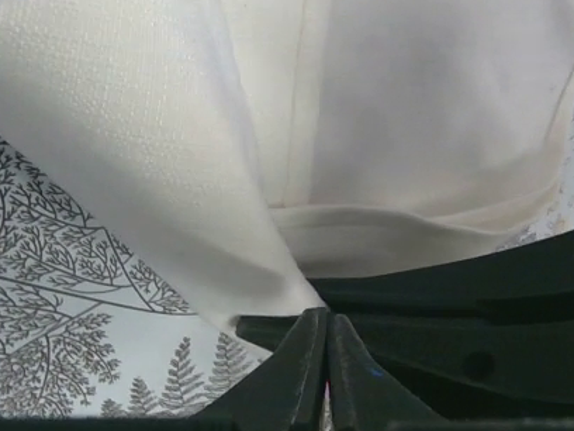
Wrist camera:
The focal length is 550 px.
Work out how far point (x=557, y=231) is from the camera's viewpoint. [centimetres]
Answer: That's 32.0 centimetres.
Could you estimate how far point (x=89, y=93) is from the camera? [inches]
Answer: About 4.5 inches from the camera.
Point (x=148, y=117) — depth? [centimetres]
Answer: About 12.1 centimetres from the camera.
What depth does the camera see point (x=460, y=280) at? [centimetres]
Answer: 16.0 centimetres or so.
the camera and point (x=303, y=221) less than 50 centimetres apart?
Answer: yes
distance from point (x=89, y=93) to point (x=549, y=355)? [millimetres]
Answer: Just about 122 millimetres.
